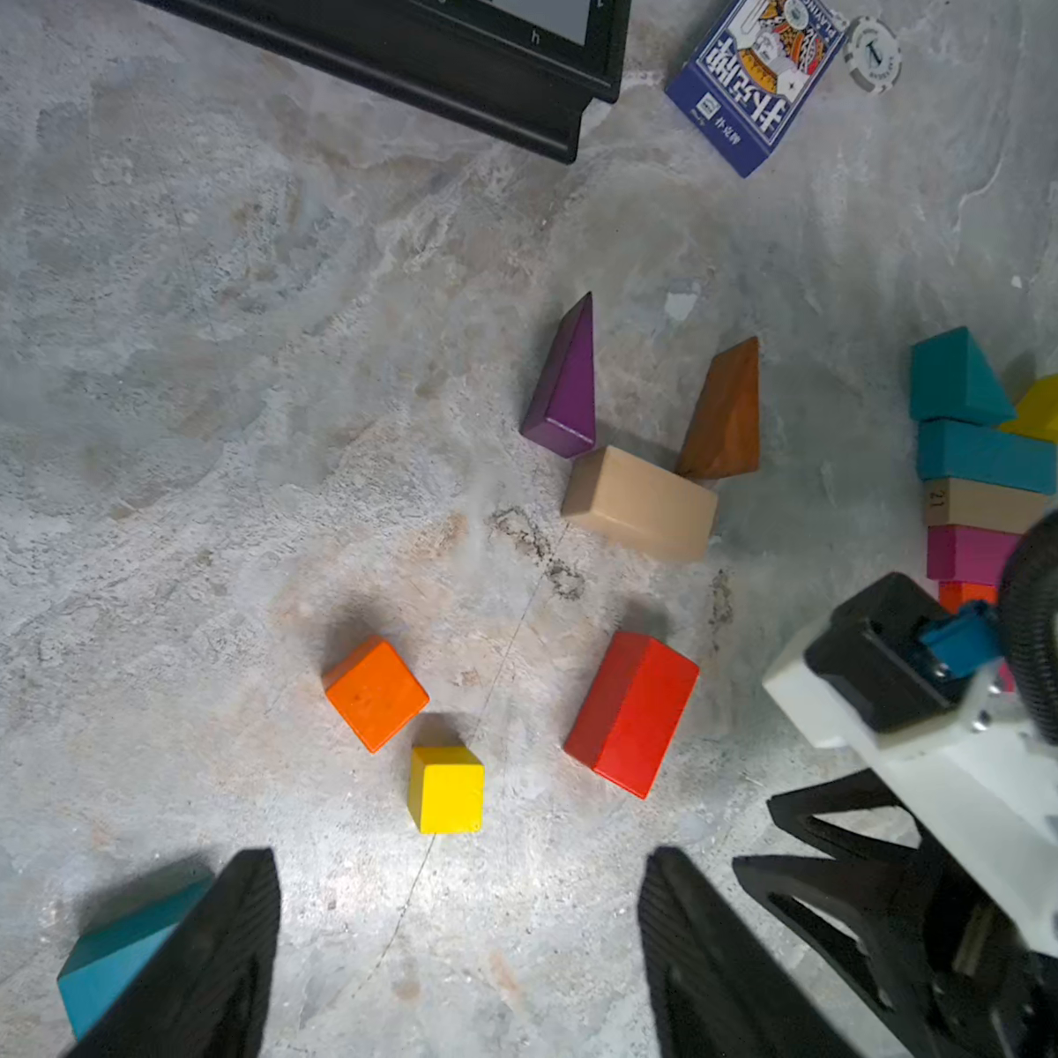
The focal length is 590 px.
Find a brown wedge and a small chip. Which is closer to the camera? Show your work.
Brown wedge: at (724, 411), depth: about 27.6 cm
Small chip: at (874, 54), depth: about 33.5 cm
Comparison: 27.6 < 33.5
Closer: brown wedge
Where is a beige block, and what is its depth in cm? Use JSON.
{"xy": [642, 504], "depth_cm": 25.5}
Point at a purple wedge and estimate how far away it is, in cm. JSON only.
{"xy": [564, 392], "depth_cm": 24.7}
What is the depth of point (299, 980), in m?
0.238
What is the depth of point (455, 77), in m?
0.253
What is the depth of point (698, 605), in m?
0.294
